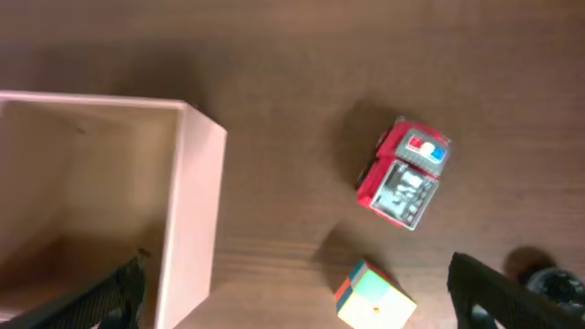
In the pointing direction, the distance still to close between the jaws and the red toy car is 141mm.
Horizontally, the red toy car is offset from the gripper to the right.
